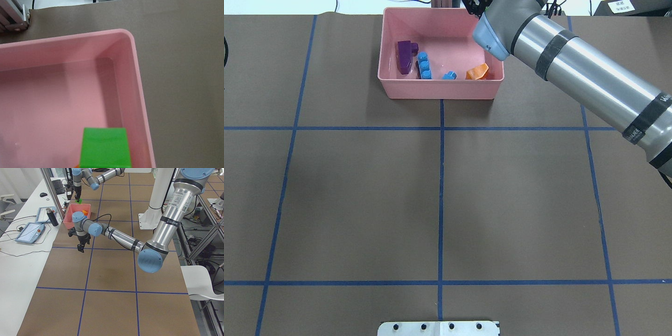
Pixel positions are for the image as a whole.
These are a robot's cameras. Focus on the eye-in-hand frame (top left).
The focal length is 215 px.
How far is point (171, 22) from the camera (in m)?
0.33
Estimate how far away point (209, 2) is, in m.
0.34
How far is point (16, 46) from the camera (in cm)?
22.5
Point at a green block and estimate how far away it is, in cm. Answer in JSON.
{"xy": [104, 152], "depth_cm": 15.0}
